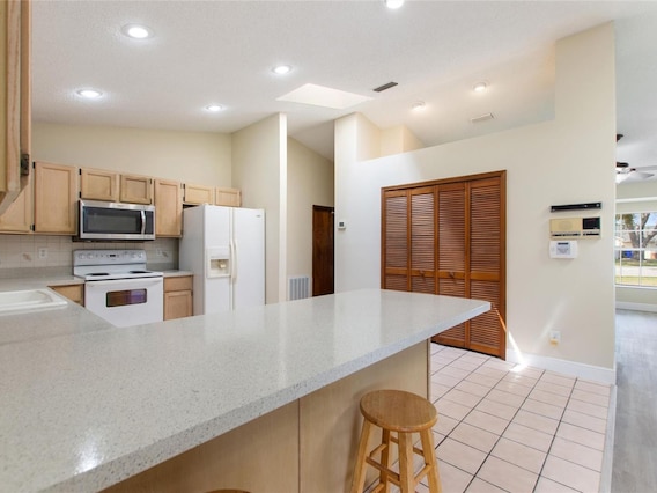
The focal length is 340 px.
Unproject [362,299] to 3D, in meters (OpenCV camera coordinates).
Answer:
(0.19, 0.30, 1.97)

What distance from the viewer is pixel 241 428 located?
103cm

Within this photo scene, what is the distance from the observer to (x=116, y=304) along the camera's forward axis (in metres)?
3.28

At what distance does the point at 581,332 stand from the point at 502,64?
271 centimetres

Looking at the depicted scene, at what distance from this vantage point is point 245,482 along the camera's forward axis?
104 cm

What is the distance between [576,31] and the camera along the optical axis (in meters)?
3.08

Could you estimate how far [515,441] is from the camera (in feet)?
7.11

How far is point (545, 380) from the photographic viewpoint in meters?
3.12

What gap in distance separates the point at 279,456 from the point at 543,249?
10.5ft

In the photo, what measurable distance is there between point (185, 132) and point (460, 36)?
347 cm

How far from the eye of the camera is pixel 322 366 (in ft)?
3.01

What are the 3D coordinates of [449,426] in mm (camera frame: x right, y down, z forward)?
(804, 1204, 2320)

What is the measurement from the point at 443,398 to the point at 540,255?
1.72m

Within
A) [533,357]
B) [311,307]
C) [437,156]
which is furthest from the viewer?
[437,156]

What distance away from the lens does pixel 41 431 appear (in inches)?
22.3

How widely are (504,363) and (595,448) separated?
4.64 feet

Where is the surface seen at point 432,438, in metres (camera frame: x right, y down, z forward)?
(0.42, 0.77, 1.40)

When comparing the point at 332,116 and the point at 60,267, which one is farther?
the point at 332,116

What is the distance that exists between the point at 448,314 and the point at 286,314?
74cm

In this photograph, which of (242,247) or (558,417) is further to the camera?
(242,247)

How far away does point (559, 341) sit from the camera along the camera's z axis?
3288 millimetres

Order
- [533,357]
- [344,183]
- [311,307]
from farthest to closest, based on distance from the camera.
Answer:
[344,183] → [533,357] → [311,307]

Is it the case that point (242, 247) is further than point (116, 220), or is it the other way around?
point (242, 247)
